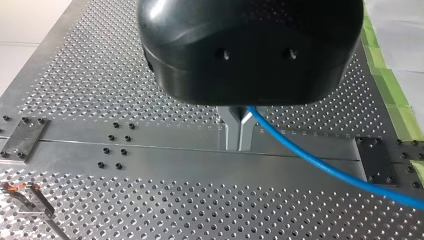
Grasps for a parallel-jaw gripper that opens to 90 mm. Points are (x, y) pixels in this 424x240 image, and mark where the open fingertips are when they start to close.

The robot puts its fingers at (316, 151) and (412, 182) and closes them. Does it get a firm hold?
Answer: No

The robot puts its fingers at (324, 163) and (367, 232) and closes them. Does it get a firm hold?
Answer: Yes

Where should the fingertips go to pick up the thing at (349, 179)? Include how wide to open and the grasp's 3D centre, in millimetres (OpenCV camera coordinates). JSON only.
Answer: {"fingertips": [[327, 176], [394, 221]], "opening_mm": 61, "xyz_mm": [123, 58, 260]}

